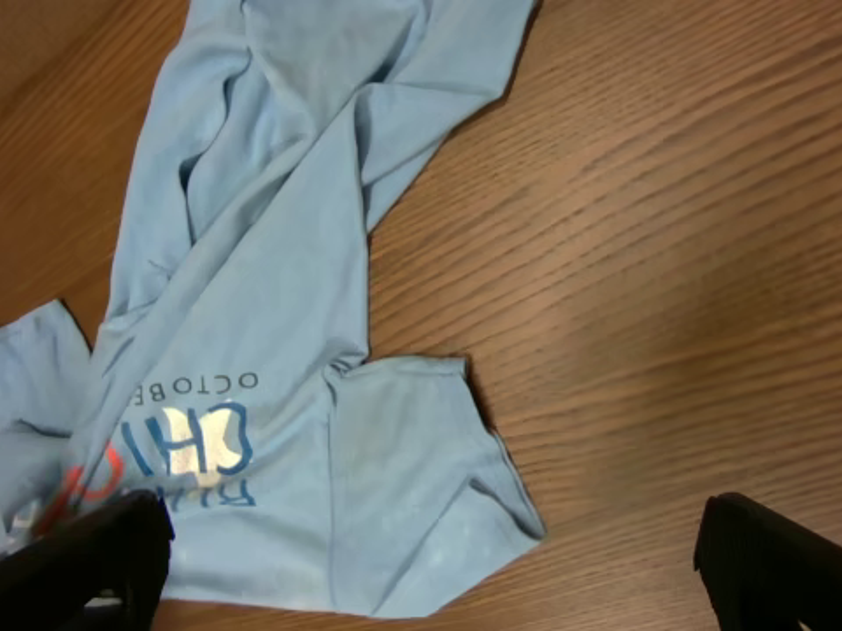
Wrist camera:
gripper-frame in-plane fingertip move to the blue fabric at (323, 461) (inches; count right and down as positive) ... (-3.1, 7.4)
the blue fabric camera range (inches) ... 15.7
